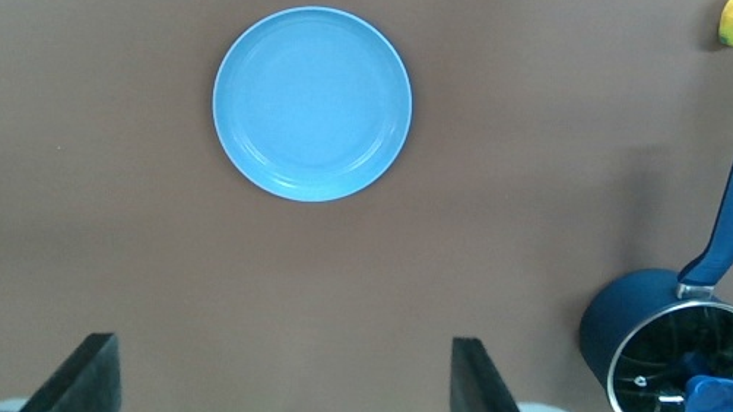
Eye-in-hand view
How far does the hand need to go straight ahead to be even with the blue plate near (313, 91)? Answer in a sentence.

Projected onto the approach axis, the distance from the fingertips to the blue plate comes to 43.0 centimetres.

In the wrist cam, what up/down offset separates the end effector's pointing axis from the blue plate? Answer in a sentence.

The vertical component of the blue plate's offset from the gripper axis, in the wrist image, is 6.6 centimetres up.

